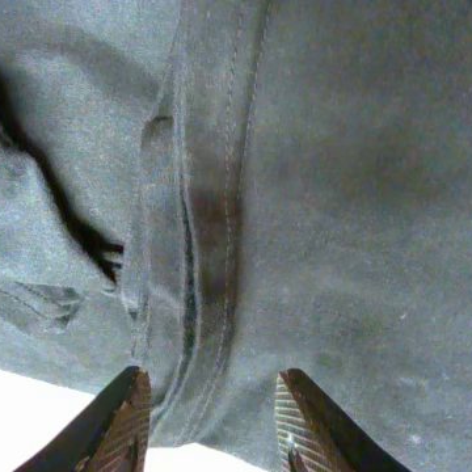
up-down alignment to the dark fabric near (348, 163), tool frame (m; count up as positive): 0.04
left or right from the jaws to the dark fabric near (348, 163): right
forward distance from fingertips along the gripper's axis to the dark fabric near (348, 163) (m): 0.04
